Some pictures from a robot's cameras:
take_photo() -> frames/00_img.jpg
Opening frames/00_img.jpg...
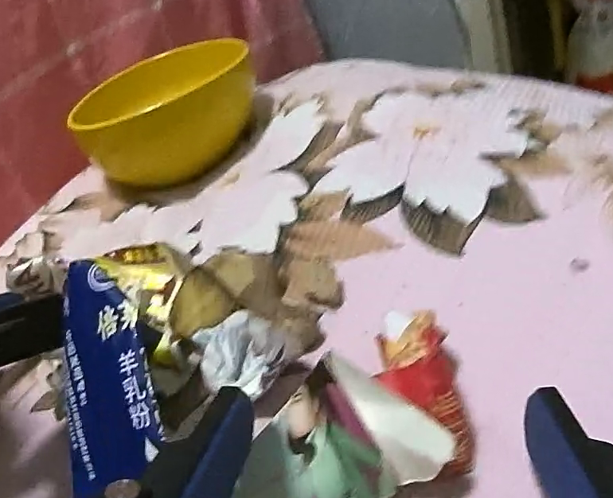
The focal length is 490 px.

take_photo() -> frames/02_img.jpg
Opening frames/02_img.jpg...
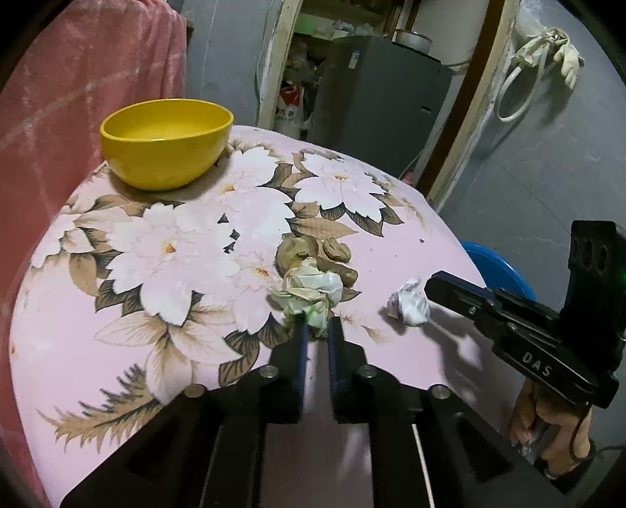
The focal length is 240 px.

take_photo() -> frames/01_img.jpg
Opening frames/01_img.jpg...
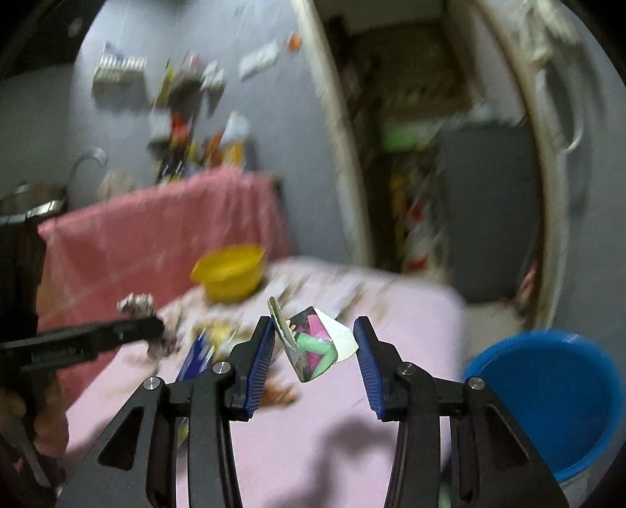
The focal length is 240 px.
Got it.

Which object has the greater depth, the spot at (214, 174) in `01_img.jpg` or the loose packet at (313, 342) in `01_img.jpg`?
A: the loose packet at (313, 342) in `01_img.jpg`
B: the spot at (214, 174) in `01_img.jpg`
B: the spot at (214, 174) in `01_img.jpg`
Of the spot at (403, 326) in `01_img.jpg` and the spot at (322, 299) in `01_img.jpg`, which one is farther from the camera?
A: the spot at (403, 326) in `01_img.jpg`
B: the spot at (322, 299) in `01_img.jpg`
B: the spot at (322, 299) in `01_img.jpg`
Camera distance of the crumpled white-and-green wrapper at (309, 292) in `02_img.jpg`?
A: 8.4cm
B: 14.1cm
B: 14.1cm
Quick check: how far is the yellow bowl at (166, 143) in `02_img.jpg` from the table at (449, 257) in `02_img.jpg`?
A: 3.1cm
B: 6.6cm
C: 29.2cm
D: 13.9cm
C: 29.2cm
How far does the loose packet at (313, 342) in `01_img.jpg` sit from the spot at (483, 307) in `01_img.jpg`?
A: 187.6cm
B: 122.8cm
B: 122.8cm
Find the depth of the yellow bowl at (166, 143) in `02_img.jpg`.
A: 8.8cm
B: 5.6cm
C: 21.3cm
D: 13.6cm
D: 13.6cm
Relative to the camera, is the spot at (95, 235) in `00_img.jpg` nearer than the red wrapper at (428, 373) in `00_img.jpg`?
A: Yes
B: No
B: No
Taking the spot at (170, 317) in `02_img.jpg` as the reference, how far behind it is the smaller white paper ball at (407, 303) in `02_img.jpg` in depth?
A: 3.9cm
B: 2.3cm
A: 3.9cm
